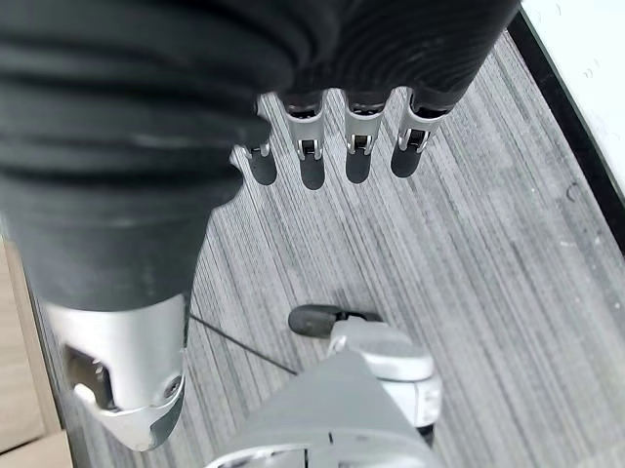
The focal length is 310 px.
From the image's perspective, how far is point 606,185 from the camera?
1.771 feet

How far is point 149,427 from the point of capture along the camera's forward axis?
97 mm

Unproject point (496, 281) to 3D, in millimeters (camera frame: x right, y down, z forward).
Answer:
(357, 60, 555)

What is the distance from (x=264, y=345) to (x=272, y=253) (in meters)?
0.175

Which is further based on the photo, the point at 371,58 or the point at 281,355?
the point at 281,355

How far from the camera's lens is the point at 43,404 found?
0.547m

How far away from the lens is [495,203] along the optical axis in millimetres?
572

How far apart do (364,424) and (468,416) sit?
1.542 ft

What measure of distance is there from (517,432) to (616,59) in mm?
619

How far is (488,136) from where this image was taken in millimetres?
588

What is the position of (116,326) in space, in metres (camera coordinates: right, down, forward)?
(-0.039, 0.017, 0.067)

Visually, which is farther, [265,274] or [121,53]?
[265,274]

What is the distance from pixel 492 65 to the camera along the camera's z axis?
1.982 feet

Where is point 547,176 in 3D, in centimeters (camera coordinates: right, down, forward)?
(46.2, -13.2, 57.1)

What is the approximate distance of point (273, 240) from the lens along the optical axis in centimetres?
59.6

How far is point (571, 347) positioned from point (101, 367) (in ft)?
2.317

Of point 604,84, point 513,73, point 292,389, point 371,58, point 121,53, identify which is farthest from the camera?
point 513,73

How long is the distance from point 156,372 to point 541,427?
68.3 centimetres

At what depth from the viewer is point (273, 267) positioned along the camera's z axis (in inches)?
23.22

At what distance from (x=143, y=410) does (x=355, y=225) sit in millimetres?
530

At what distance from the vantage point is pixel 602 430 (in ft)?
1.669

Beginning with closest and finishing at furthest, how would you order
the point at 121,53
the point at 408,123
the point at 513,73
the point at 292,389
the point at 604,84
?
the point at 121,53, the point at 408,123, the point at 292,389, the point at 604,84, the point at 513,73

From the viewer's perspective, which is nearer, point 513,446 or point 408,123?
point 408,123
